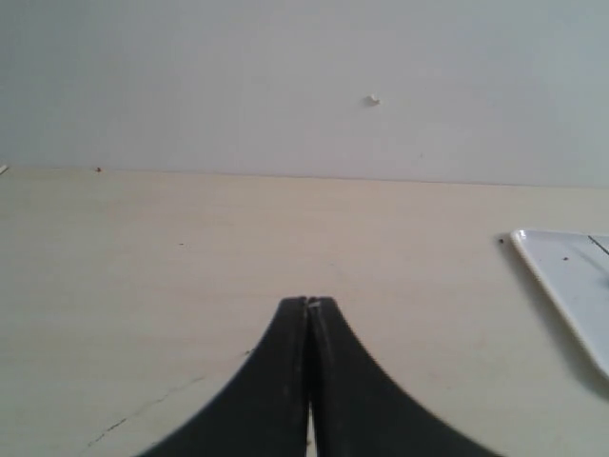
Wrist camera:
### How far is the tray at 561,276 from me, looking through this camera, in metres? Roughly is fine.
approximately 0.51 m

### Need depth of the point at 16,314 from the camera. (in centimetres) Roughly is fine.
approximately 41 cm

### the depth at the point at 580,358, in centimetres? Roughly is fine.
approximately 41 cm

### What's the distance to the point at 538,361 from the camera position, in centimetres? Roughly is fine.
approximately 40 cm

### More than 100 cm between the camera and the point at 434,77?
no

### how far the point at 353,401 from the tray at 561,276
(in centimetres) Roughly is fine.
approximately 52 cm

